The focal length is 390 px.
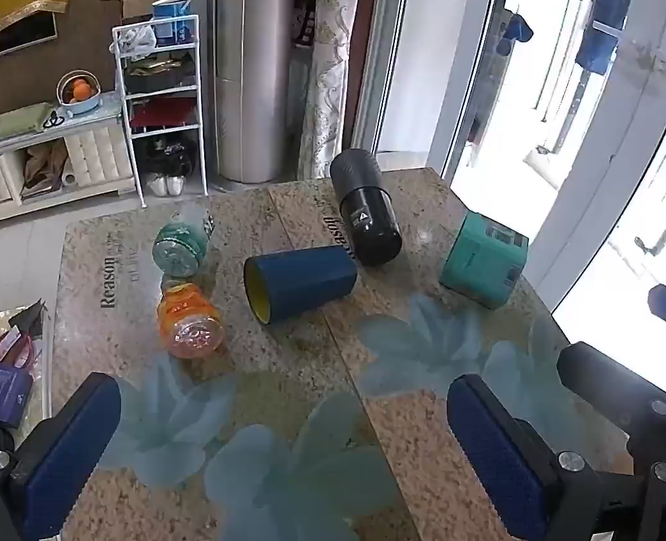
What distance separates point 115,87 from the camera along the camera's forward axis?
4.943 feet

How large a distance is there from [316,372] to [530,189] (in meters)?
2.343

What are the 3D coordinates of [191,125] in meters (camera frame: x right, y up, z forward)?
(-0.581, 0.608, 1.477)

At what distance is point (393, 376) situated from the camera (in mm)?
418

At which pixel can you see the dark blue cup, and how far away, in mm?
(302, 283), 411 mm

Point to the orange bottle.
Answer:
(191, 330)

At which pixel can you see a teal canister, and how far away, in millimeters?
[485, 259], 448 millimeters

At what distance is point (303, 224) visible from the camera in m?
0.562

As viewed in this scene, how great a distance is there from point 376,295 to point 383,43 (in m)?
1.391

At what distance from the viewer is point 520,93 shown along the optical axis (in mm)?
2093

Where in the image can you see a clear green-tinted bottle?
(182,242)

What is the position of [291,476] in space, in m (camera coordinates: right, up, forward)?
(-0.035, -0.192, 0.328)

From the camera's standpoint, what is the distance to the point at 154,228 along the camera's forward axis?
517 mm

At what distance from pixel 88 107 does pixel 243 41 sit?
0.731 metres

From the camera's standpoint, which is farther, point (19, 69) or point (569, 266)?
point (19, 69)

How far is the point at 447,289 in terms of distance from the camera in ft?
1.694

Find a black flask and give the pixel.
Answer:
(365, 212)

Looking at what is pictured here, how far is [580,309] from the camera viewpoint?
5.458ft

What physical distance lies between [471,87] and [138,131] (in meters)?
1.298

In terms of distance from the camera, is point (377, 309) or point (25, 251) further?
point (25, 251)

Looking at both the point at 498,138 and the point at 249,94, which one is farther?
the point at 498,138

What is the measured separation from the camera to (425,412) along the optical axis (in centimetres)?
39.3
